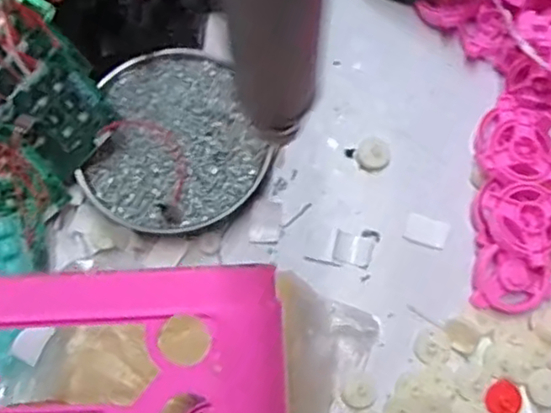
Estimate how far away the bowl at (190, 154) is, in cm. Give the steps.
Edges: (80, 169), (270, 169)
True size ≈ 13.3 cm
Size in pixels = 270 − 80 = 190 px
Focal length ≈ 640 px
Distance = focal length × true size ÷ size in pixels = 640 × 13.3 ÷ 190 = 44.8 cm
